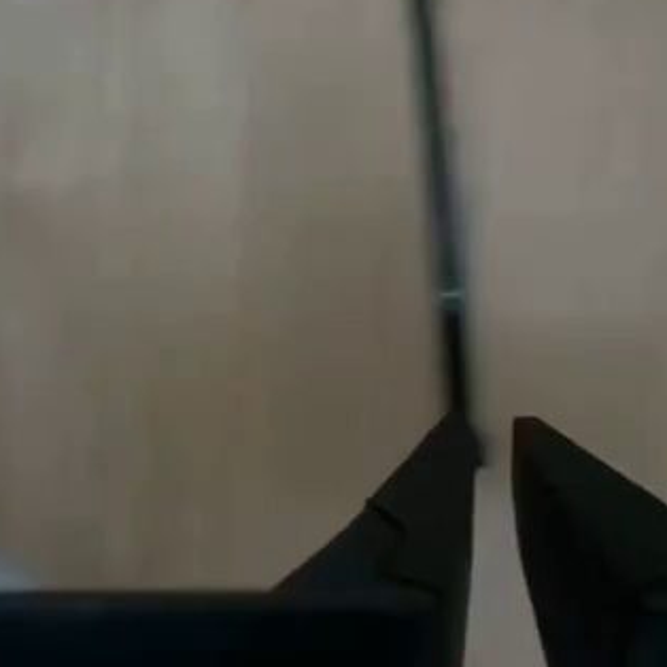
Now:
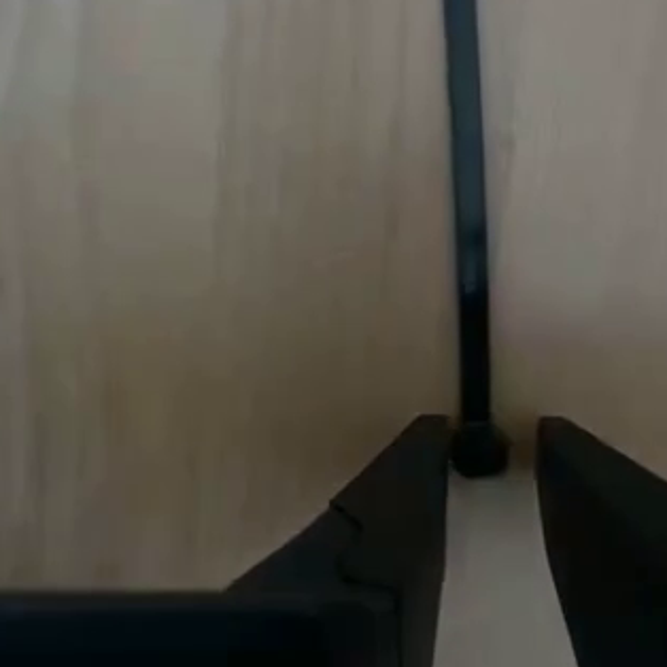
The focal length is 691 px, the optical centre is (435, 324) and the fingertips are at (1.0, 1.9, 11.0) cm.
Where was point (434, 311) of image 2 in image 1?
[422, 330]
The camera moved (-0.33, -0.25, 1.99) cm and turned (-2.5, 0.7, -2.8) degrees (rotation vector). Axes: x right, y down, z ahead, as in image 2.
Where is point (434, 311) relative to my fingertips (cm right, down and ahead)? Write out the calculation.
Match in image 1: (422, 330)
Lens distortion: small
Without the rotation = (422, 330) rotated by (2.5, -0.7, 2.8) degrees = (414, 299)
Shift in x = 414 - 434 = -20 px
Pixels from centre = 414 - 435 = -21 px
Depth = (focal length * move right - pixels from centre * move ahead) / shift = (691 * (-0.33) - (-21) * 1.99) / (-20) = (-228.03 - (-41.79)) / (-20) = -186.24 / (-20) = 9.3 cm
Right of the camera = (x - centre x) * depth / focal length = (434 - 435) * 9.3 / 691 = 0.0 cm
Down from the camera = (y - centre y) * depth / focal length = (311 - 324) * 9.3 / 691 = -0.2 cm
From the fingertips = (right, down, depth) - fingertips = (0.0, -0.2, 9.3) - (1.0, 1.9, 11.0) = (-1.0, -2.1, -1.7) cm
Would the fingertips close on that exact spot? no
